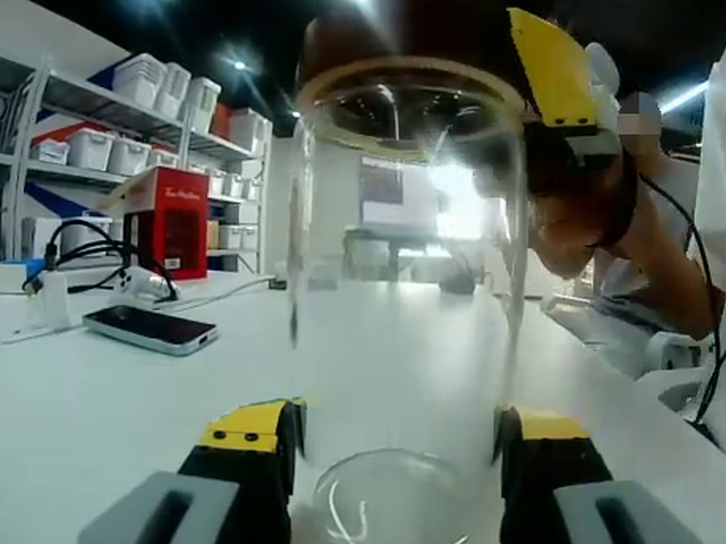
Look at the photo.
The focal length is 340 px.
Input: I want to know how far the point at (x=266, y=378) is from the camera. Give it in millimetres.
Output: 238 millimetres.
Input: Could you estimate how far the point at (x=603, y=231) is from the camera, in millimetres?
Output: 181 millimetres.
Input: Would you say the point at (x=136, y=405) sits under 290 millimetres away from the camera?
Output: Yes.
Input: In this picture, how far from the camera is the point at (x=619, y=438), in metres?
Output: 0.131 metres.
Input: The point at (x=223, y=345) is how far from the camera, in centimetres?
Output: 30.4 centimetres.
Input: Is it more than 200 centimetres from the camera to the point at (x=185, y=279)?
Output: No.
